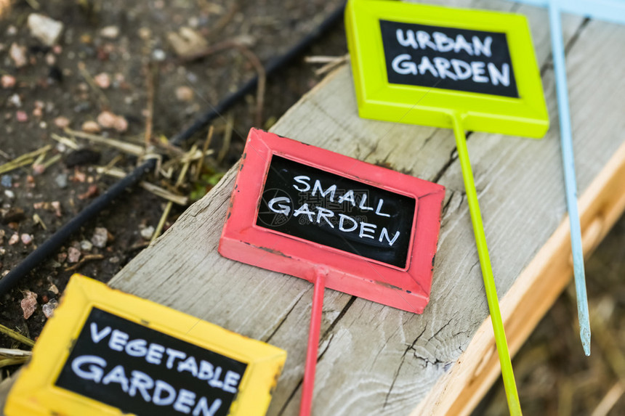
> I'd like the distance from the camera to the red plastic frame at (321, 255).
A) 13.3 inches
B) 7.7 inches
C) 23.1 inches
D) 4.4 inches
A
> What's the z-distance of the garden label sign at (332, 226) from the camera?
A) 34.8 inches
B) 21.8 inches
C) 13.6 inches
C
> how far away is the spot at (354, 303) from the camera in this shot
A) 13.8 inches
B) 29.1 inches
A
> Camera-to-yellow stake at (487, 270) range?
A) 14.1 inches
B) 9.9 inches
A
